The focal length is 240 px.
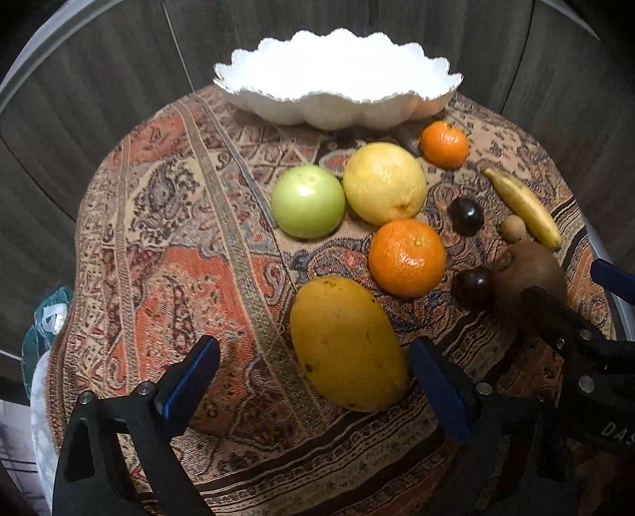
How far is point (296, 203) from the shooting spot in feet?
0.452

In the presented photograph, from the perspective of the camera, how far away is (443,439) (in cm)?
10.2

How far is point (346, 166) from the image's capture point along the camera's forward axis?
0.490 feet

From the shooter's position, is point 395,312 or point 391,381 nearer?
point 391,381

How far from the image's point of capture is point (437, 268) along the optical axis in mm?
121

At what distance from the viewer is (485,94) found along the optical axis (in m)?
0.280

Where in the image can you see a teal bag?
(43, 321)

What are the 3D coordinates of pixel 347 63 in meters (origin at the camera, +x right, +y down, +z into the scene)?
(0.049, -0.314, 0.272)

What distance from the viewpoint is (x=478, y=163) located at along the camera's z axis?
0.635ft

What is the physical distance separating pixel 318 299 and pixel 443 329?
0.082m

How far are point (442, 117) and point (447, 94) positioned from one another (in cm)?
8.5

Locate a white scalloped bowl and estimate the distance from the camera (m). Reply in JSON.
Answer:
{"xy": [338, 99], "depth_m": 0.144}

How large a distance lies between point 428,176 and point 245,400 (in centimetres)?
21.9

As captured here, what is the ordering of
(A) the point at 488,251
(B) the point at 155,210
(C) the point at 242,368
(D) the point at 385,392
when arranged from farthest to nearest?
(B) the point at 155,210
(A) the point at 488,251
(C) the point at 242,368
(D) the point at 385,392

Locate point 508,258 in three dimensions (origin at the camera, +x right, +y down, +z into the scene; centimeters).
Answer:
(11.9, -0.6, 11.6)

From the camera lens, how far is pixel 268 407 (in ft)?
0.392

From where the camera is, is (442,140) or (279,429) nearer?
(279,429)

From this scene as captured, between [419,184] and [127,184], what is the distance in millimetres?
293

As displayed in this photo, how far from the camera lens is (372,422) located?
0.112 m
